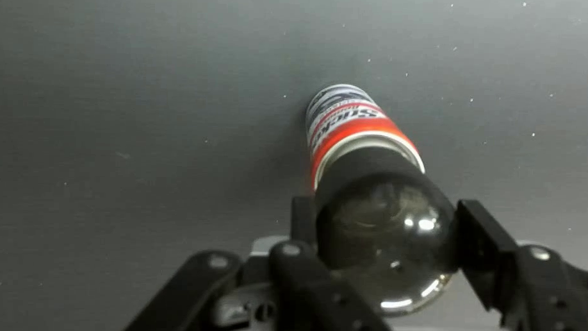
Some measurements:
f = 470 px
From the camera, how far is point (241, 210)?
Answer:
~0.372 m.
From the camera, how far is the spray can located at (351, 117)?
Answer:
~0.233 m.
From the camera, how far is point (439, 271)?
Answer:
~0.152 m.
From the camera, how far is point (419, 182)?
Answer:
~0.158 m.
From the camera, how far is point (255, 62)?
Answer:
~0.337 m.
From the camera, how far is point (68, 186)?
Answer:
~0.365 m.
